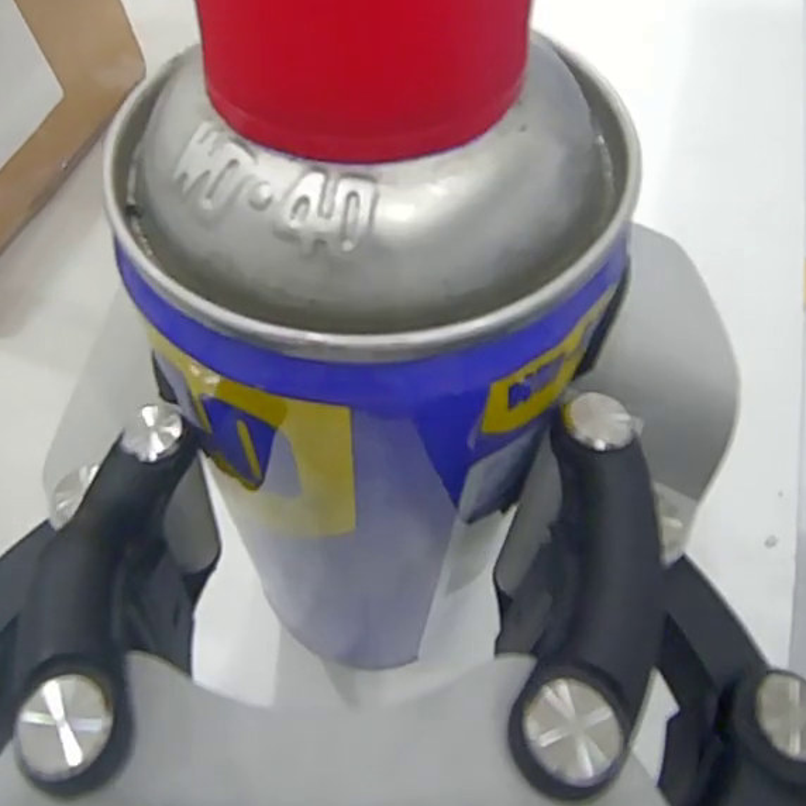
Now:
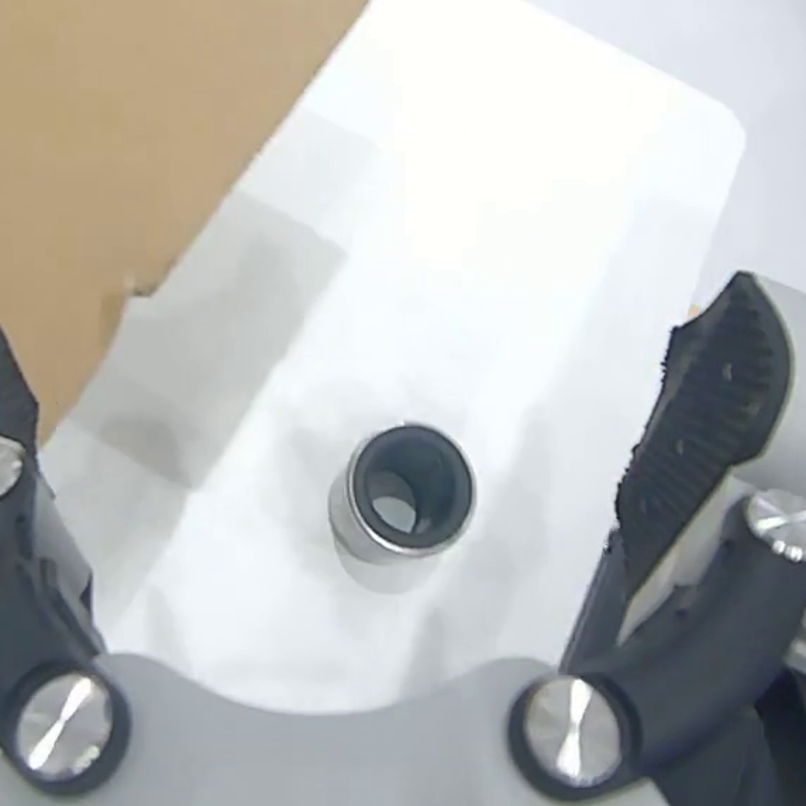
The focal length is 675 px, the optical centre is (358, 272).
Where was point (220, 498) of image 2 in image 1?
hidden
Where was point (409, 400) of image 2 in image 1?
hidden
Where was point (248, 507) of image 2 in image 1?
hidden
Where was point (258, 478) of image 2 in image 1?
hidden
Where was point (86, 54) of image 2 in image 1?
out of view
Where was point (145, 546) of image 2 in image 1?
hidden
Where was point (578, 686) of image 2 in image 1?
on the gripper
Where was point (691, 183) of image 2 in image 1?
out of view
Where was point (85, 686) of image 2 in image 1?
on the gripper
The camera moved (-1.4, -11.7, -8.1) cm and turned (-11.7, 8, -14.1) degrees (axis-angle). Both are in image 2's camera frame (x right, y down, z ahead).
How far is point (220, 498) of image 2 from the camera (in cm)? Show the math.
In image 1: hidden, so can't triangulate
Depth by eye ≈ 31.4 cm
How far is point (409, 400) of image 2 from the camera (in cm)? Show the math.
In image 1: hidden, so can't triangulate
Depth by eye ≈ 34.5 cm
